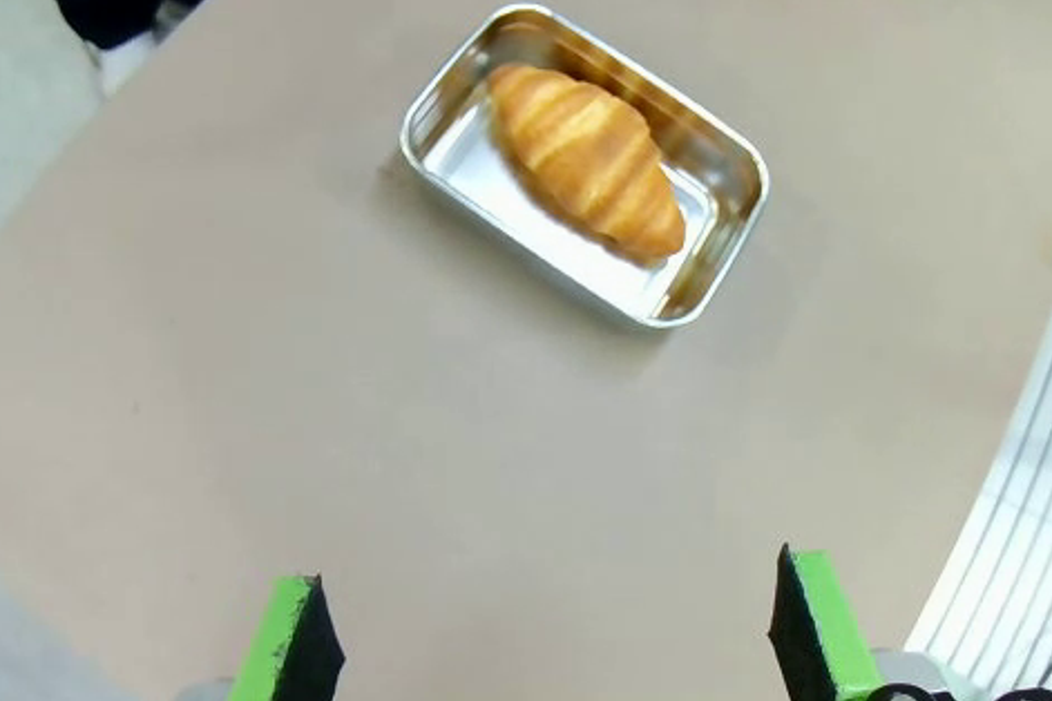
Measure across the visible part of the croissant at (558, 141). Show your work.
True size ≈ 12.7 cm
Endpoints: (488, 101), (679, 211)
Size in pixels = √((679 − 488)² + (211 − 101)²) = 220 px
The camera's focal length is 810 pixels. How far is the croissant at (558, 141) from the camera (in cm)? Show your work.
Depth = focal length × true size / size in pixels = 810 × 12.7 / 220 = 46.8 cm
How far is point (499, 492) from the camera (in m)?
0.43
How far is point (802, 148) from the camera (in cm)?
51.1
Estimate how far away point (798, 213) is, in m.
0.50
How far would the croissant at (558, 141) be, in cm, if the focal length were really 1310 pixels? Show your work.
Depth = focal length × true size / size in pixels = 1310 × 12.7 / 220 = 75.6 cm
